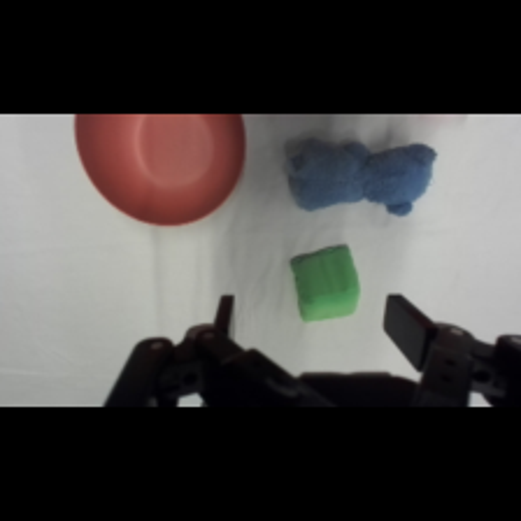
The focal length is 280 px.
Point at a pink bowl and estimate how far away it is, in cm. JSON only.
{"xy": [161, 166], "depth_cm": 35.6}
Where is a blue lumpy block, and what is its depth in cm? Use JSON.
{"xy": [361, 177], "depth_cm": 31.3}
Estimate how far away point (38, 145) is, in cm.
34.8
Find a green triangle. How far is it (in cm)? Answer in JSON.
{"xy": [324, 284], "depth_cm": 37.0}
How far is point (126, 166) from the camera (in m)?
0.344
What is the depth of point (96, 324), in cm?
43.4
